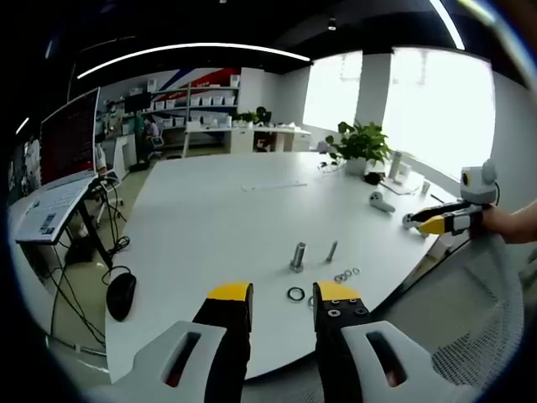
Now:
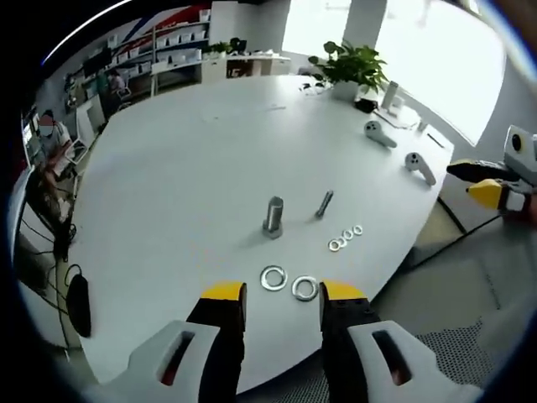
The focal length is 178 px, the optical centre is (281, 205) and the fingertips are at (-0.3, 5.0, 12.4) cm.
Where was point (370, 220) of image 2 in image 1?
[366, 264]
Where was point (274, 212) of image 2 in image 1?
[300, 252]
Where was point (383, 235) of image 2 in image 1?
[376, 275]
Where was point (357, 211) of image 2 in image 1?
[357, 258]
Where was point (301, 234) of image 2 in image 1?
[316, 271]
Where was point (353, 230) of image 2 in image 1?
[353, 270]
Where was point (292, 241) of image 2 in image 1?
[309, 274]
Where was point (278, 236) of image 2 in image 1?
[300, 271]
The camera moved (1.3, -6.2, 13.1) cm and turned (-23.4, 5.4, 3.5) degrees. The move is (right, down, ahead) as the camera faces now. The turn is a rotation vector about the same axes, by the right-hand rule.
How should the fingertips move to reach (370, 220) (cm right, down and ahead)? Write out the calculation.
In image 1: (366, 264)
Lens distortion: too large to triangulate
Depth ≈ 30.3 cm
Right of the camera ≈ 16.7 cm
Down from the camera ≈ 2.9 cm
From the fingertips = (right, down, depth) − fingertips = (16.7, 2.9, 30.3) − (-0.3, 5.0, 12.4) = (17.0, -2.1, 17.9) cm
Would the fingertips close on that exact spot? no
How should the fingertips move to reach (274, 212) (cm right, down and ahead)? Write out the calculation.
In image 1: (300, 252)
Lens distortion: small
Corrected for the turn = (300, 252) rotated by (23.4, -5.4, -3.5) degrees = (283, 177)
Parallax in y = 177 − 212 = -35 px
Pixels from centre = 177 − 205 = -28 px
Depth = (focal length × move down − pixels from centre × move ahead) ÷ parallax = (178 × (-6.2) − (-28) × 13.1) ÷ (-35) = (-1103.6 − (-366.8)) ÷ (-35) = -736.8 ÷ (-35) = 21.1 cm
Right of the camera = (x − centre x) × depth ÷ focal length = (274 − 281) × 21.1 ÷ 178 = -0.8 cm
Down from the camera = (y − centre y) × depth ÷ focal length = (212 − 205) × 21.1 ÷ 178 = 0.8 cm
From the fingertips = (right, down, depth) − fingertips = (-0.8, 0.8, 21.1) − (-0.3, 5.0, 12.4) = (-0.5, -4.2, 8.7) cm
Would the fingertips close on that exact spot? no
